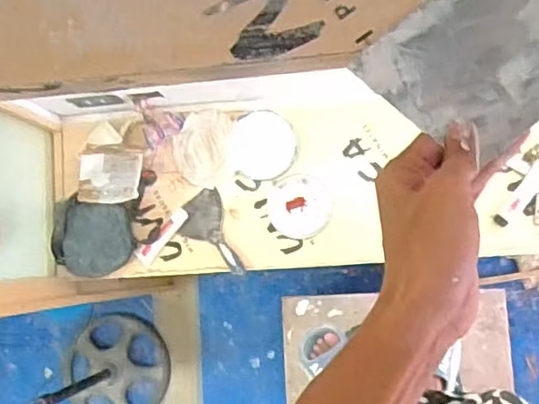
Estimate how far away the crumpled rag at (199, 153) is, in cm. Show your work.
Edge pixels: (205, 109), (205, 188)
Actual size ~ 19.7 cm
Size in the image = 188 - 109 = 79 px
Focal length ~ 590 px
Depth = focal length * actual size / size in the image = 590 * 19.7 / 79 = 147.1 cm
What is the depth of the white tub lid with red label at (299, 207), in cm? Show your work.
Edge pixels: (265, 205), (332, 205)
Actual size ~ 16.4 cm
Size in the image = 332 - 265 = 67 px
Depth = focal length * actual size / size in the image = 590 * 16.4 / 67 = 144.4 cm
